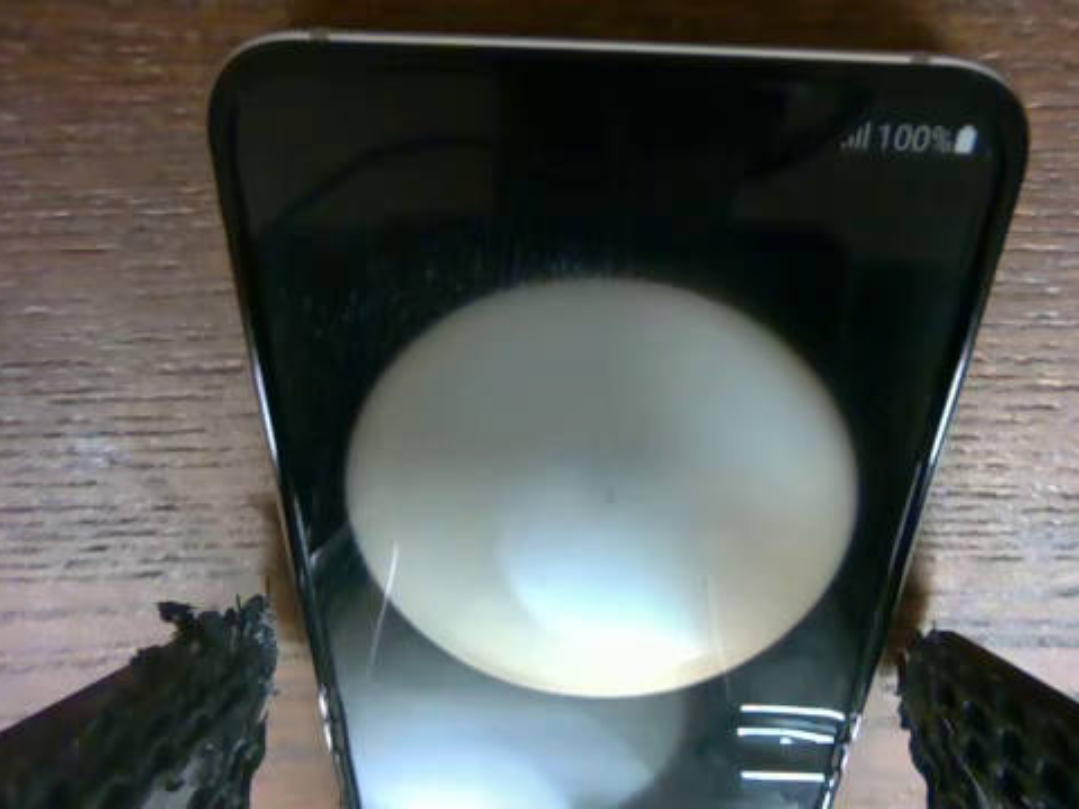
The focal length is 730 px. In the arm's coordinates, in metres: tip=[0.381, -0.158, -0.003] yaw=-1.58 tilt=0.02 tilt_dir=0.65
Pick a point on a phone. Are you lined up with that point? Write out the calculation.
Phone: at (612, 257)
Spot straight below the gripper: (594, 664)
Gap right in the image ≈ 0.001 m
Gap up in the image ≈ 0.055 m
Image right, in the arm's axes = (cos(yaw), sin(yaw)) = (cos(-1.58), sin(-1.58)) = (-0.009, -1.000)
Image up, in the arm's axes = (-sin(yaw), cos(yaw)) = (1.000, -0.009)
Move = gap right * image right + gap up * image up = 0.001 * (-0.009, -1.000) + 0.055 * (1.000, -0.009) = (0.055, -0.001) m
Goal = tip + move = (0.381, -0.158) + (0.055, -0.001) = (0.436, -0.159) m
Length of the move = sqrt(0.055^2 + (-0.001)^2) = 0.055 m
Lined up (within 0.02 m)? 0.055 >= 0.02, so no
